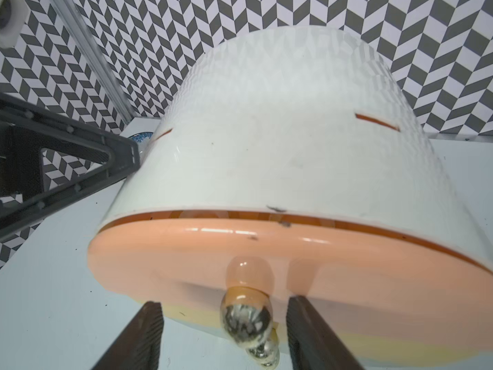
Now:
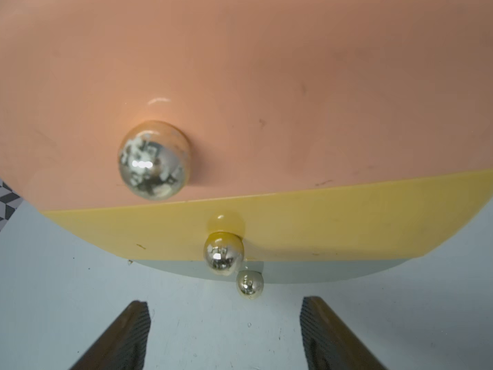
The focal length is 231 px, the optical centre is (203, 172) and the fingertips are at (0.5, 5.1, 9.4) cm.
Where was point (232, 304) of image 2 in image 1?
[244, 365]
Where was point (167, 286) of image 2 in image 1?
[183, 335]
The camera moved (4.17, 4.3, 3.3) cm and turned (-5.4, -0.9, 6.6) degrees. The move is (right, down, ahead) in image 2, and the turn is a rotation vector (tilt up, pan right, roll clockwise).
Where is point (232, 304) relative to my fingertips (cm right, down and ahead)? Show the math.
Same point in image 1: (244, 365)
Lens distortion: small
Without the rotation = (244, 365) rotated by (5.4, 0.9, -6.6) degrees = (264, 326)
Disparity in x = 264 - 232 = 32 px
Pixels from centre = 264 - 203 = 61 px
Depth = (focal length · move right - pixels from centre · move ahead) / disparity = (231 · 4.17 - 61 · 3.3) / 32 = (963.27 - 201.3) / 32 = 761.97 / 32 = 23.8 cm
Right of the camera ≈ 2.9 cm
Down from the camera ≈ 12.6 cm
From the fingertips = (right, down, depth) - fingertips = (2.9, 12.6, 23.8) - (0.5, 5.1, 9.4) = (2.4, 7.5, 14.4) cm
Is that point where the fingertips would close? no
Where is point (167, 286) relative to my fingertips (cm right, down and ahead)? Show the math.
Same point in image 1: (183, 335)
Lens distortion: small
Without the rotation = (183, 335) rotated by (5.4, 0.9, -6.6) degrees = (204, 305)
Disparity in x = 204 - 167 = 37 px
Pixels from centre = 204 - 203 = 1 px
Depth = (focal length · move right - pixels from centre · move ahead) / disparity = (231 · 4.17 - 1 · 3.3) / 37 = (963.27 - 3.3) / 37 = 959.97 / 37 = 25.9 cm
Right of the camera ≈ -4.1 cm
Down from the camera ≈ 11.9 cm
From the fingertips = (right, down, depth) - fingertips = (-4.1, 11.9, 25.9) - (0.5, 5.1, 9.4) = (-4.6, 6.8, 16.5) cm
Is that point where the fingertips would close? no
